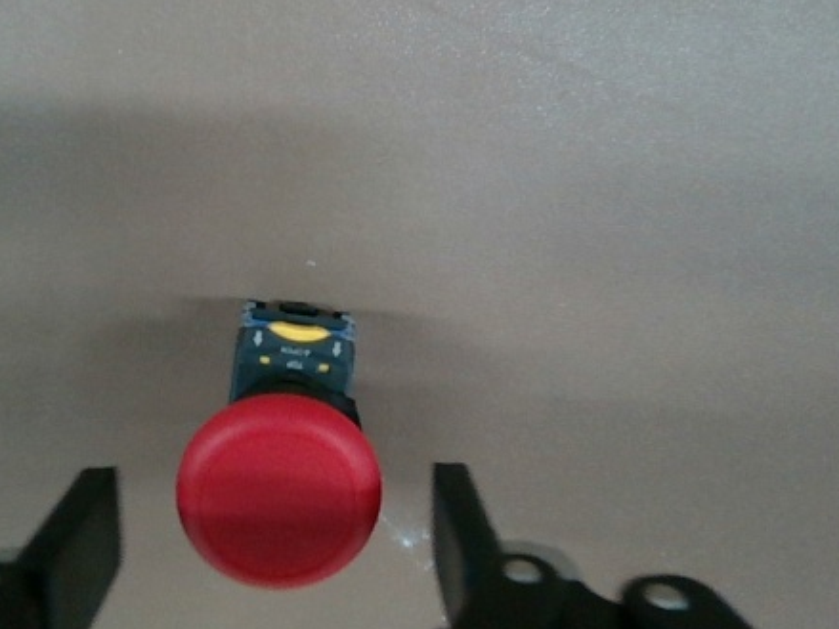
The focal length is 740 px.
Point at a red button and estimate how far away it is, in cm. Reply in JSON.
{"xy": [281, 477], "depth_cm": 13.4}
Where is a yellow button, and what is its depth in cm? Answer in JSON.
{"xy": [293, 333], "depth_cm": 17.2}
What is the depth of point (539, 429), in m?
0.22
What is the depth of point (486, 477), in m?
0.22
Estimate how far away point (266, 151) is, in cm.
20.1
